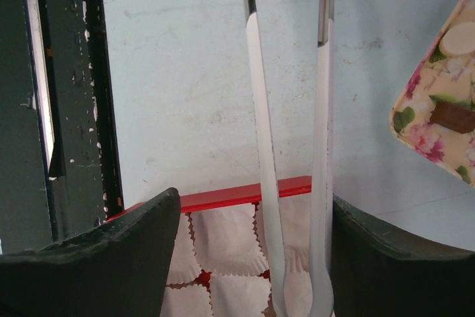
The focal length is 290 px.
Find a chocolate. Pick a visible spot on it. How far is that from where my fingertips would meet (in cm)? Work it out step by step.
Where the fingertips would meet: pixel (244, 193), depth ≈ 14.9 cm
Chocolate: pixel (452, 115), depth ≈ 26.2 cm
Forward = object depth - fingertip depth = 26.2 - 14.9 = 11.3 cm
Right of the fingertips ≈ 19.3 cm
Down from the fingertips ≈ -5.8 cm
Distance = √(forward² + right² + down²) = √(11.3² + 19.3² + (-5.8)²) = 23.1 cm
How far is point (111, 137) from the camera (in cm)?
29.5
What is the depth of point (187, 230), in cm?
27.7
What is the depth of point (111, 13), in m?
0.28
